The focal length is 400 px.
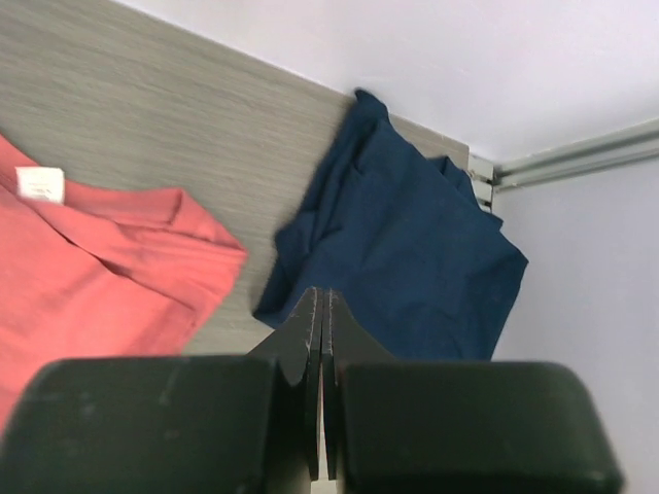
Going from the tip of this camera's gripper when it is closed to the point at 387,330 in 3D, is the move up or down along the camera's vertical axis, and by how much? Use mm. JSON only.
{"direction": "down", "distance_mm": 60}

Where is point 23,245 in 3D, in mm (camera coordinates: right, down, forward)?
(-200, -1, 259)

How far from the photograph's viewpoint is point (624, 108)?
0.366 m

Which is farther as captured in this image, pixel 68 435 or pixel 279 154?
pixel 279 154

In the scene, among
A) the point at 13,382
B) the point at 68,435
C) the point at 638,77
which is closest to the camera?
the point at 68,435

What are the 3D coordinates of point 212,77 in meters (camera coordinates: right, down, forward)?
(-0.099, -0.141, 0.335)

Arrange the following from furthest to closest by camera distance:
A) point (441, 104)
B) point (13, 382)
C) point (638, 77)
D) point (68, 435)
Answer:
point (441, 104) → point (638, 77) → point (13, 382) → point (68, 435)

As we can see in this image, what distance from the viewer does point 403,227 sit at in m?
0.385

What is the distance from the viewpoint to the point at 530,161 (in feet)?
1.630

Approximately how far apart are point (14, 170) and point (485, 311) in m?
0.419

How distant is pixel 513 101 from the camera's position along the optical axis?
0.377 meters

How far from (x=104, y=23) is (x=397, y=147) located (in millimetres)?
256

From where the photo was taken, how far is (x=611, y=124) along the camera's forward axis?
39.7cm

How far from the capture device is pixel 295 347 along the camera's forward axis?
0.285 ft

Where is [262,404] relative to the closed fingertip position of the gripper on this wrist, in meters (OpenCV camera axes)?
(-0.003, -0.004, -0.113)

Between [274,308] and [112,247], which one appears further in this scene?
[274,308]

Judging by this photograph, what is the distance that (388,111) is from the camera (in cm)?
42.5

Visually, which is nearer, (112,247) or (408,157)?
(112,247)

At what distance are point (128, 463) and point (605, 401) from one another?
0.480 m

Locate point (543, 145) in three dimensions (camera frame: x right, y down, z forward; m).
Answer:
(0.245, -0.117, 0.463)

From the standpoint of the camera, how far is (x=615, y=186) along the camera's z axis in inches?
16.71

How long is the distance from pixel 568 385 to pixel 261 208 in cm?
33.0

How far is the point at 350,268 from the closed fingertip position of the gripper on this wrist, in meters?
0.208

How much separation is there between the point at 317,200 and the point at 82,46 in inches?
8.28

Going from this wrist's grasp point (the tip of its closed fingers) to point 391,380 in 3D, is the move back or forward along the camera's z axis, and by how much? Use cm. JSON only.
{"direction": "back", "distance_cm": 11.6}

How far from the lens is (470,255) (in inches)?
16.64

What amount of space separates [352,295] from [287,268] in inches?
2.56
